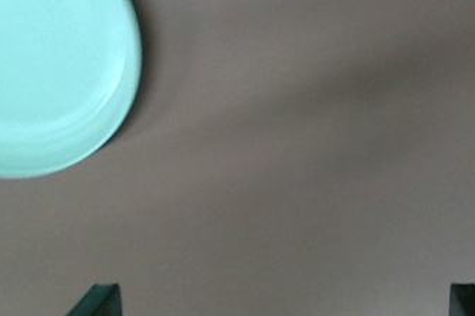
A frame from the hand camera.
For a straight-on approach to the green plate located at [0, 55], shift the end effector 21.1 centimetres left and 6.5 centimetres up.
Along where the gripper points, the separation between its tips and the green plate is 22.0 centimetres.
